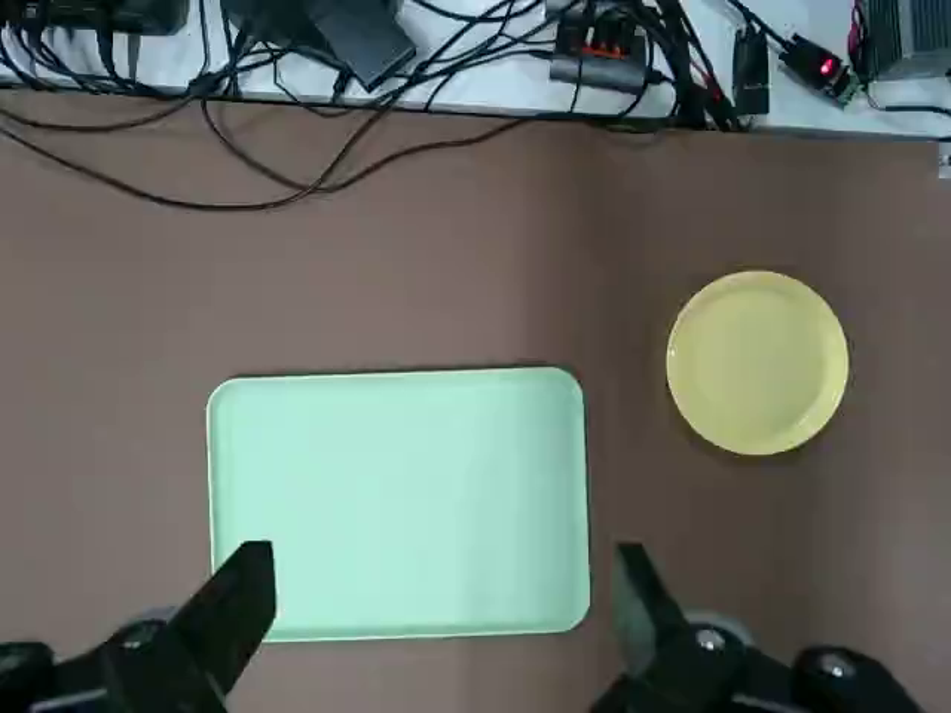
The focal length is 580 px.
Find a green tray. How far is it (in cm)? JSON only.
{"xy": [400, 502], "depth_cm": 59.1}
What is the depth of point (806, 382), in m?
0.592
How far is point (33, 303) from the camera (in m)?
0.592
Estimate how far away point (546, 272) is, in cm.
59.7
